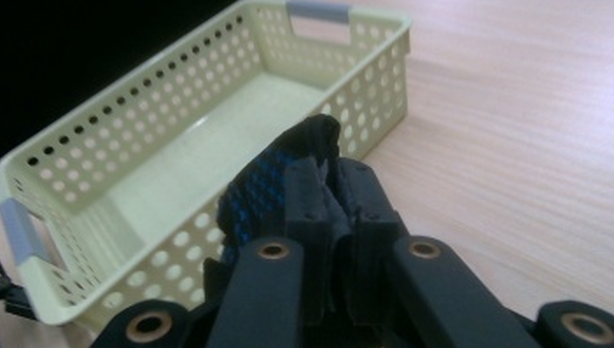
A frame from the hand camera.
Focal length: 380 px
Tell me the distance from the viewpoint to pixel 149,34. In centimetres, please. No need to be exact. 80 cm
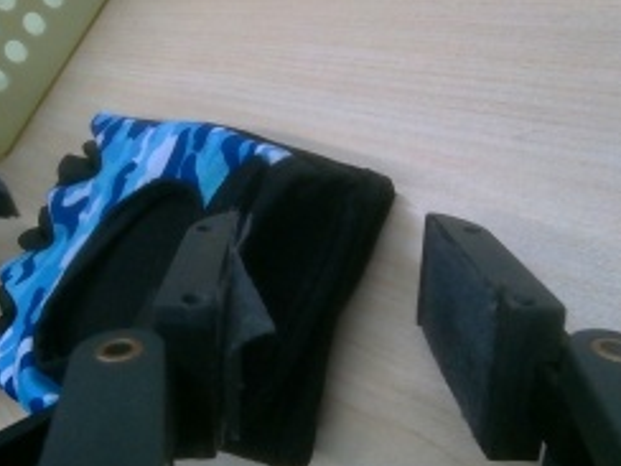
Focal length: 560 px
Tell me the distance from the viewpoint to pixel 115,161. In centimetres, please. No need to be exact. 16 cm
